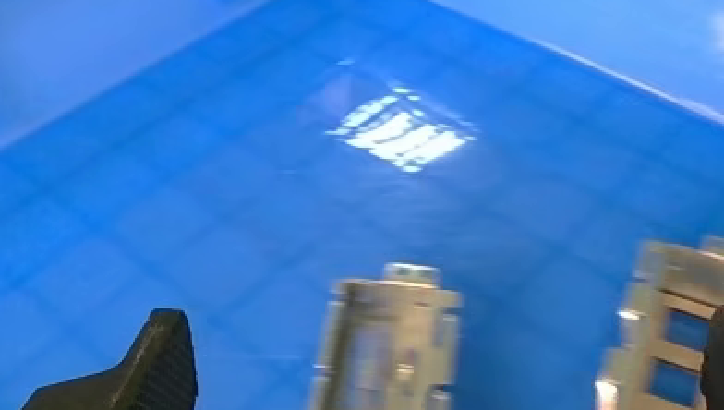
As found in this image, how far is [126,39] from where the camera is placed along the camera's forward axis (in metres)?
0.342

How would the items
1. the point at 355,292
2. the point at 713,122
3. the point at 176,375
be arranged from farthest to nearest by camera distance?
the point at 713,122 → the point at 355,292 → the point at 176,375

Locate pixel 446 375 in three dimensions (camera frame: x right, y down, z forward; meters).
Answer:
(0.022, 0.044, 0.202)

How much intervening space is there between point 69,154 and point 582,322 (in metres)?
0.201

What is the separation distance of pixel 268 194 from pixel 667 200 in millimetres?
142

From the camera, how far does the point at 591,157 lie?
0.978 feet

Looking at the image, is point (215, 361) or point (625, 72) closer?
point (215, 361)

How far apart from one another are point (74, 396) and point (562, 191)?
203mm

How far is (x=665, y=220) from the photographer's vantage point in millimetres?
274

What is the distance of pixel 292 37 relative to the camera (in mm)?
364

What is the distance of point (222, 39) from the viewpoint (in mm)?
365

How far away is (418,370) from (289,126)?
0.139 meters

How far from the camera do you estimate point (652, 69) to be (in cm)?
31.7

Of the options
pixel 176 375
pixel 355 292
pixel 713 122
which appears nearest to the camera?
pixel 176 375

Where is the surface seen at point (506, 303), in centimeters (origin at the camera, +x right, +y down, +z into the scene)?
(4.6, 3.1, 25.1)

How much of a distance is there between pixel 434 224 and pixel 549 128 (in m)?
0.068

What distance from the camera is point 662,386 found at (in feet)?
0.717

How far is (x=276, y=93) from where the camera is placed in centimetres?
33.6

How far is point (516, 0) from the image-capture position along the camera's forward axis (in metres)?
0.349

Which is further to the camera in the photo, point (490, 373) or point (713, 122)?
point (713, 122)

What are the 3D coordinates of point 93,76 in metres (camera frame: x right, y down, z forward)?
(-0.108, -0.051, 0.337)

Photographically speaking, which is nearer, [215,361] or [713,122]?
[215,361]

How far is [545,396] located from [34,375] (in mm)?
152
